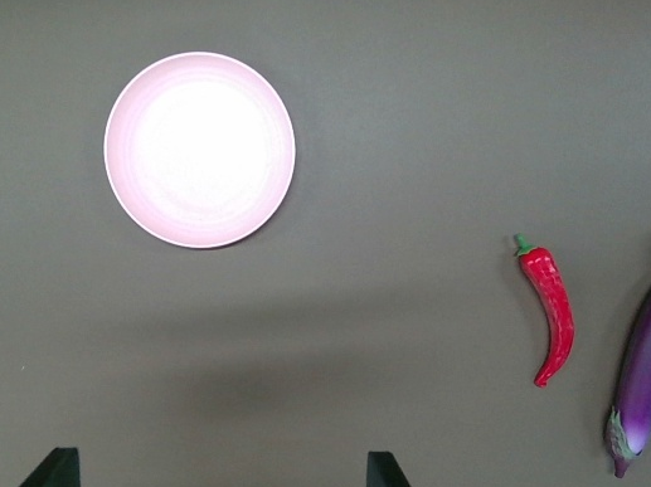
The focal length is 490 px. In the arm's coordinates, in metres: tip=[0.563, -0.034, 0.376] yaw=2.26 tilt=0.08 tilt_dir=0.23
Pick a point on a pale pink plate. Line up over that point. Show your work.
Pale pink plate: pixel (200, 150)
Where the gripper would land: (259, 276)
Gap right in the picture ≈ -0.059 m
Gap up in the picture ≈ 0.137 m
Picture right, in the arm's axes = (cos(yaw), sin(yaw)) = (cos(2.26), sin(2.26)) = (-0.636, 0.772)
Picture up, in the arm's axes = (-sin(yaw), cos(yaw)) = (-0.772, -0.636)
Move = gap right · picture right + gap up · picture up = -0.059 · (-0.636, 0.772) + 0.137 · (-0.772, -0.636) = (-0.068, -0.133) m
New position = tip + move = (0.563, -0.034) + (-0.068, -0.133) = (0.495, -0.167) m
Distance to move = √((-0.068)² + (-0.133)²) = 0.149 m
Already lined up (within 0.02 m)? 0.149 ≥ 0.02, so no
